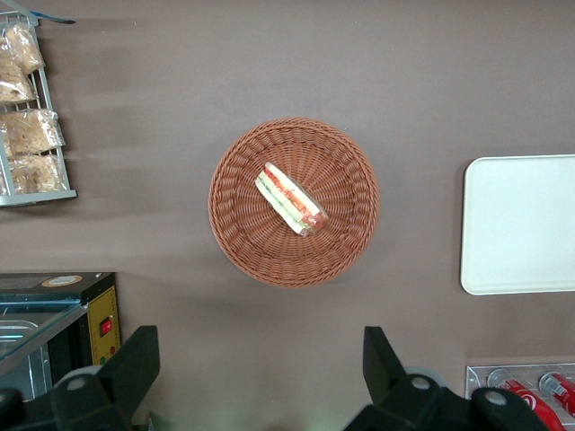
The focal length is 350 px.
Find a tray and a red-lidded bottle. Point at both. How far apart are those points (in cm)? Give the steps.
Tray: at (517, 242), depth ≈ 64.1 cm
Red-lidded bottle: at (499, 379), depth ≈ 68.4 cm
Gap across the image ≈ 27.3 cm
Depth gap = 68.4 - 64.1 = 4.3 cm
Total distance = √(gap across the image² + depth gap²) = √(27.3² + 4.3²) = 27.6 cm
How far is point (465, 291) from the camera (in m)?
0.659
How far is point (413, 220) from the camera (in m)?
0.636
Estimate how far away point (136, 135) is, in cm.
60.2
